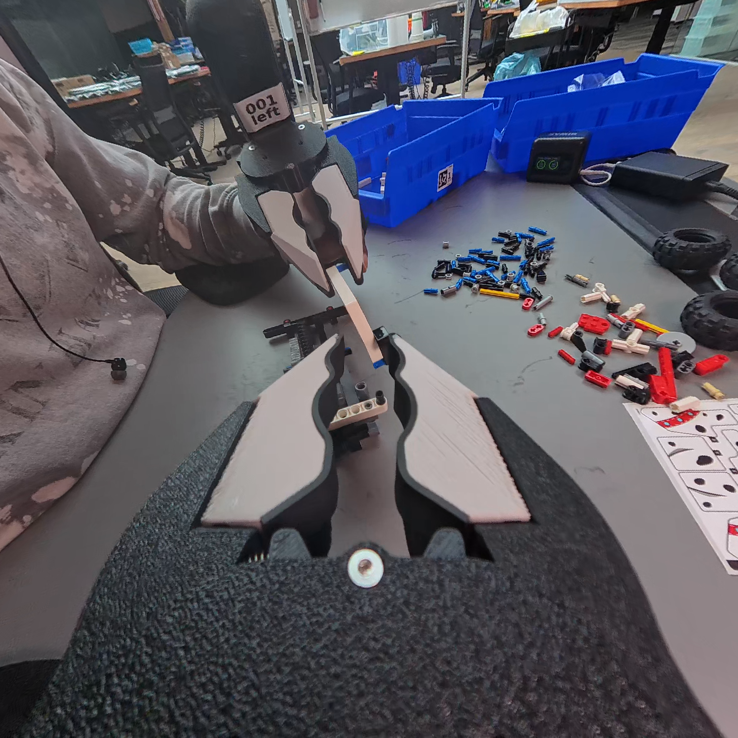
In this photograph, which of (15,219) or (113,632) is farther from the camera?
(15,219)

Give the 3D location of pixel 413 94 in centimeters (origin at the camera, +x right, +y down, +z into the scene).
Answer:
(51.1, -318.2, 359.3)

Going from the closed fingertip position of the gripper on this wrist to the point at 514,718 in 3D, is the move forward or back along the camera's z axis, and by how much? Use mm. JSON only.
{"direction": "back", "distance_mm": 115}

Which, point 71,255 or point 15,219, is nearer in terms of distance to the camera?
point 15,219

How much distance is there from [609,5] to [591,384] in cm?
344.6

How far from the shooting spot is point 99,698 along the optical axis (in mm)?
39

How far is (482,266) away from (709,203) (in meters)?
0.305

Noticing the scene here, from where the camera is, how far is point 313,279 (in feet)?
0.706

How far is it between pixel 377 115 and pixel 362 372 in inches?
22.24

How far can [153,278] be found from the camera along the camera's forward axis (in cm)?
105.4

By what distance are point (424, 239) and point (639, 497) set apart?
37.4 cm

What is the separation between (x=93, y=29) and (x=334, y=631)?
6945 mm

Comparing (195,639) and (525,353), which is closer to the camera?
(195,639)

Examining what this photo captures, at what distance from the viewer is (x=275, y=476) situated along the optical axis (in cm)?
7.2

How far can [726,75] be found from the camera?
126.10 inches

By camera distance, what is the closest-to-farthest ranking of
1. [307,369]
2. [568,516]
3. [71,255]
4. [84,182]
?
[568,516] < [307,369] < [71,255] < [84,182]

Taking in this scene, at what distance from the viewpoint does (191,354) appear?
34.4 cm

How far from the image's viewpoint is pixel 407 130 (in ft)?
2.100

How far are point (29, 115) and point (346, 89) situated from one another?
3.385 metres

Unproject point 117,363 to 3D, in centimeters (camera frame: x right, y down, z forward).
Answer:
(-24.5, -0.5, 30.1)

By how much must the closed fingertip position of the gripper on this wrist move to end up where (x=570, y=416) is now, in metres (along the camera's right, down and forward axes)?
(0.149, 0.049, 0.075)

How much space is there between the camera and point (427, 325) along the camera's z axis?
31.8 centimetres

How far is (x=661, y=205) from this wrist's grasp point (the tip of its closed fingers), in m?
0.502

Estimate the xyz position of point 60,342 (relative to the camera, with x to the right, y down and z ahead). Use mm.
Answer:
(-269, -23, 270)

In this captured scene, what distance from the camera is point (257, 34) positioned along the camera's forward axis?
7.48 inches

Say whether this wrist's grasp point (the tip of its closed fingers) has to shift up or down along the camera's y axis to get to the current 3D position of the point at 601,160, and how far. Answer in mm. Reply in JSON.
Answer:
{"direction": "up", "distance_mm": 341}

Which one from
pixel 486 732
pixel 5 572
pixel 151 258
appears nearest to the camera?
pixel 486 732
